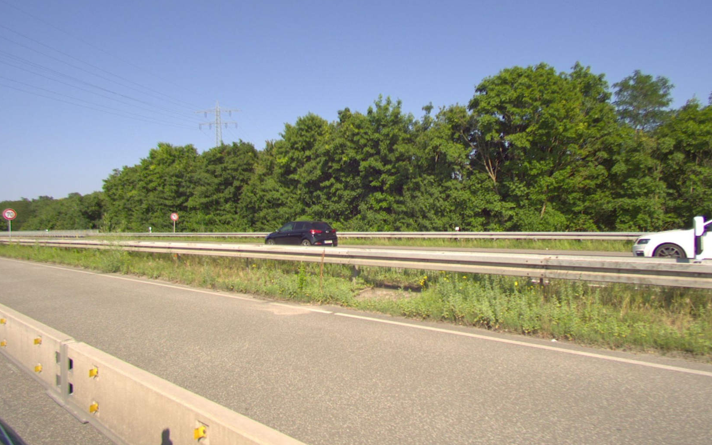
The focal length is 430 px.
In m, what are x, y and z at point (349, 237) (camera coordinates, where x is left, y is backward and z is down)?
(0.30, -18.77, 0.64)

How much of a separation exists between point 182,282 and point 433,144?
58.6 feet

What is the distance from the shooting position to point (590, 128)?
22986 mm

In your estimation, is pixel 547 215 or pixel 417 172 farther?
pixel 417 172

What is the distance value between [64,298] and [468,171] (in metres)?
24.2

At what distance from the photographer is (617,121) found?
26551mm

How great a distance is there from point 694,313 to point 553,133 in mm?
18352

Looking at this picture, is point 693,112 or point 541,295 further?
point 693,112

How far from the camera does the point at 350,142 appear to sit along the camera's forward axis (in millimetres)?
31808

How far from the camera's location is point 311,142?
3402 centimetres

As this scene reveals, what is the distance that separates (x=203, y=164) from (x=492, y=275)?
141 feet

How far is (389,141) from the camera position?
95.3 feet

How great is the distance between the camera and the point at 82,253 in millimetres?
18503

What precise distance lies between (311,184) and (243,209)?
33.9 feet

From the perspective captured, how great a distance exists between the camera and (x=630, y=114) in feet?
84.2

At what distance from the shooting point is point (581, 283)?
639 cm

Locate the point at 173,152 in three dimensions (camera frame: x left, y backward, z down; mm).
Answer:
(22100, -52153, -8280)

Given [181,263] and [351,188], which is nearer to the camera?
[181,263]

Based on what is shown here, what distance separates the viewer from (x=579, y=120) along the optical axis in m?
22.9

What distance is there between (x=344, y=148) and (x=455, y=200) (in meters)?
8.72

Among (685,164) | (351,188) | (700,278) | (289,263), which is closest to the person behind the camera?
(700,278)

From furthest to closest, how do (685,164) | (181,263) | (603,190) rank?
(603,190) → (685,164) → (181,263)

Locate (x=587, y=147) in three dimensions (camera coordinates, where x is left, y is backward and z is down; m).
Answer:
(-13.05, -24.65, -4.12)
